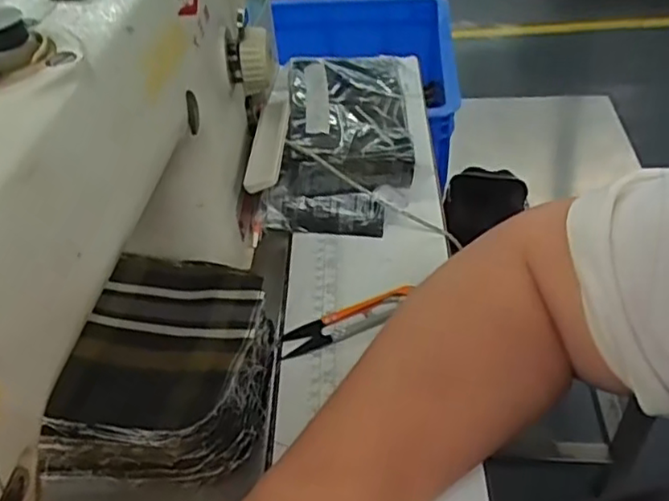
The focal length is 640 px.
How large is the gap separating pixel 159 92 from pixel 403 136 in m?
0.198

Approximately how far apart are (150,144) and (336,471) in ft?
0.580

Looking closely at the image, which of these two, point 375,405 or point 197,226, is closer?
point 375,405

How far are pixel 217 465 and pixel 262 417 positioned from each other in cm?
3.7

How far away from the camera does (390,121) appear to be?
0.472m

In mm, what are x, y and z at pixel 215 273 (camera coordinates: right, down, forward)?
(-73, 14, 397)

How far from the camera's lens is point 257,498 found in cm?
29.3

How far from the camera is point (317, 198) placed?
47.5 cm

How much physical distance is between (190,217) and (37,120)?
172mm

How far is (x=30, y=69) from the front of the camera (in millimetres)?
243

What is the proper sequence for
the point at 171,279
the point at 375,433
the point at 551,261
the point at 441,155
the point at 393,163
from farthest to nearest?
the point at 441,155 > the point at 393,163 > the point at 171,279 > the point at 551,261 > the point at 375,433

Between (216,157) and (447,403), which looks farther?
(216,157)

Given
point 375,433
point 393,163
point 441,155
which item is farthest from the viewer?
point 441,155

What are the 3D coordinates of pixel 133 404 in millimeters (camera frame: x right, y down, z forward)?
(-105, 81, 336)

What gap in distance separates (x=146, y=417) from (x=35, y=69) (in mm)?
175

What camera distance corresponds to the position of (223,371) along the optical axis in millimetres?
342

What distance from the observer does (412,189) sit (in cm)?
47.7

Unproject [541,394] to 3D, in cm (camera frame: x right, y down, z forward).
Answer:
(10.6, 7.4, 32.9)

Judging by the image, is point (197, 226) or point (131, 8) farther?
point (197, 226)

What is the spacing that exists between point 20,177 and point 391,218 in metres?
0.301

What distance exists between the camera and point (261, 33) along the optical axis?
1.344 feet

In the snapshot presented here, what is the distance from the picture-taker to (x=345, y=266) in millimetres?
459

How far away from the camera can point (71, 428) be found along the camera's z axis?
0.332m
